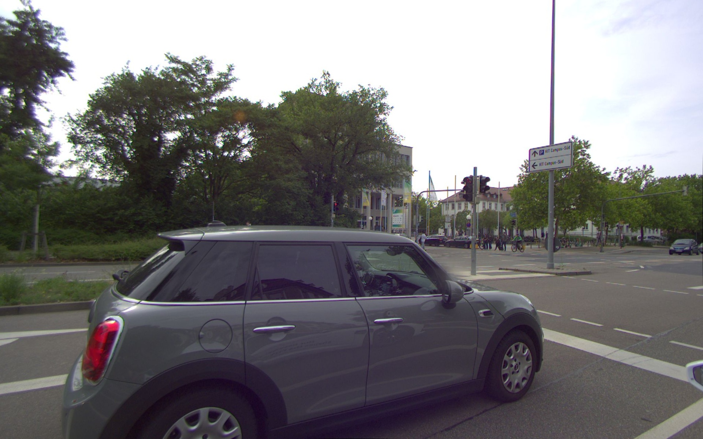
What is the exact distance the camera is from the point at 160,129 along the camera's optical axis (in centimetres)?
2544

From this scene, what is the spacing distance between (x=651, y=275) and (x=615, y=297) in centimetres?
653

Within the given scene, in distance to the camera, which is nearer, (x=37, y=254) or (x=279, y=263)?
(x=279, y=263)

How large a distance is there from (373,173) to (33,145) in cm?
2640

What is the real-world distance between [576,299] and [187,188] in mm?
24274

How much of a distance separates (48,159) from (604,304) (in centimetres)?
1849

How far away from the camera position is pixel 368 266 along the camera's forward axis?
4.05 metres

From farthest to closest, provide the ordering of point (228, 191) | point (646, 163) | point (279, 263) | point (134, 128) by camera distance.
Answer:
point (646, 163) → point (228, 191) → point (134, 128) → point (279, 263)

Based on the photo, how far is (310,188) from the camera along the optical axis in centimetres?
3406

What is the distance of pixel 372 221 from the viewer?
258 ft

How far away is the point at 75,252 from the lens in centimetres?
1486

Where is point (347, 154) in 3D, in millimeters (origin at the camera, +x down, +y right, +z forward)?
(-6516, -667, 36107)

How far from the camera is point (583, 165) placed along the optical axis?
1544 inches

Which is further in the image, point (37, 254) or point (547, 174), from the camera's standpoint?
point (547, 174)

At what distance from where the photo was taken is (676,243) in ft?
120

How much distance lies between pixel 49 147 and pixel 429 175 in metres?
43.2

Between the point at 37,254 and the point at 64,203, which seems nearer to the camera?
the point at 37,254

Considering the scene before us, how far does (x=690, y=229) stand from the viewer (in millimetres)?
72740

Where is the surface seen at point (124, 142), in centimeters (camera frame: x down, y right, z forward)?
(-503, -1502, 2357)

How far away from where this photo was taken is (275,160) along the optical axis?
83.4ft

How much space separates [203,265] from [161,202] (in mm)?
24755

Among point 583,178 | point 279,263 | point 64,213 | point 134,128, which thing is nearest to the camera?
point 279,263

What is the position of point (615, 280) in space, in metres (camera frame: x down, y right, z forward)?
(1.68, 7.83, 10.80)
